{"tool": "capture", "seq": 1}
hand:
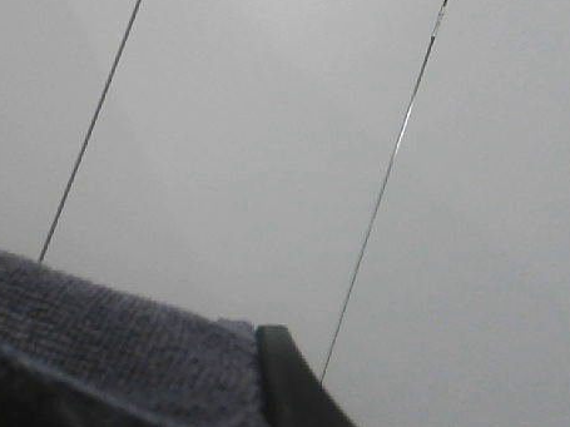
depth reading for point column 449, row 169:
23 inches
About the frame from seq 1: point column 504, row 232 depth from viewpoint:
23 inches
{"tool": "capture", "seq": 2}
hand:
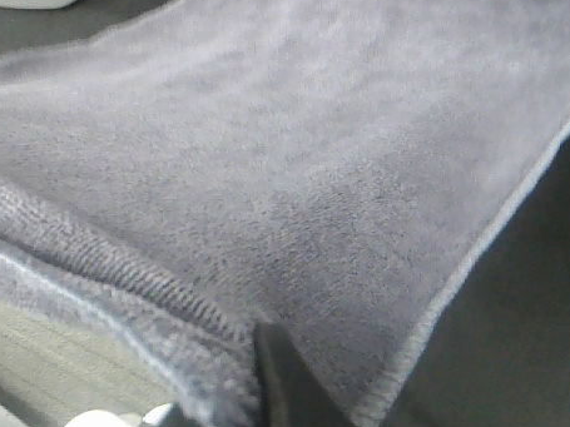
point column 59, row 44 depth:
24 inches
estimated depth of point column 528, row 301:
16 inches
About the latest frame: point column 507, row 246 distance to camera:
17 inches
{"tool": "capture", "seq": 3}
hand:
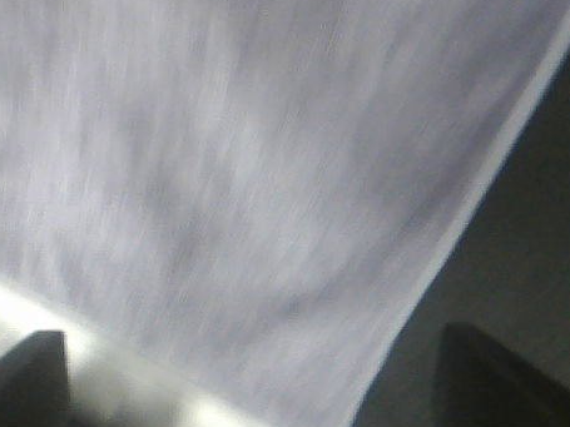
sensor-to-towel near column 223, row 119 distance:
10 inches
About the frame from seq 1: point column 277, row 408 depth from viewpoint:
3 inches
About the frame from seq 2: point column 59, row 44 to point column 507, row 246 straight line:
18 inches
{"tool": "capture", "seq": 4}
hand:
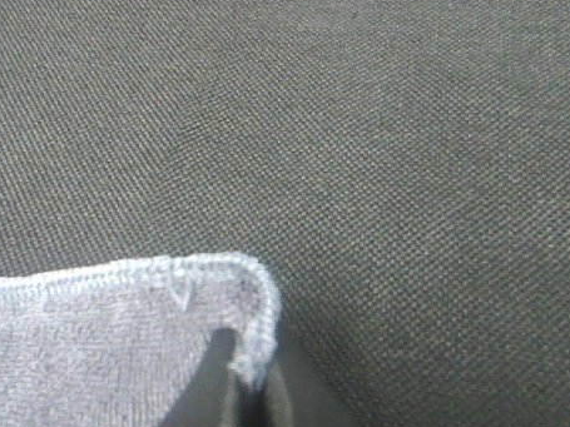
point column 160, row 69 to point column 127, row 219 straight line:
2 inches
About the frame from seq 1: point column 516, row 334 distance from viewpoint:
23 inches
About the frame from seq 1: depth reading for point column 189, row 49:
23 inches
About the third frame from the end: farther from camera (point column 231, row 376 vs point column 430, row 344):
point column 430, row 344
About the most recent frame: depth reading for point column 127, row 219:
7 inches
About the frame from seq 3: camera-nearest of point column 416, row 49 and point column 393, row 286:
point column 416, row 49
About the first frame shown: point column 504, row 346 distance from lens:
23 inches
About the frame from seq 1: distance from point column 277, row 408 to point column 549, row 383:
22 inches
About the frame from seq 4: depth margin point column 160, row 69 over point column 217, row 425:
5 inches
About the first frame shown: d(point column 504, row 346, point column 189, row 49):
15 inches
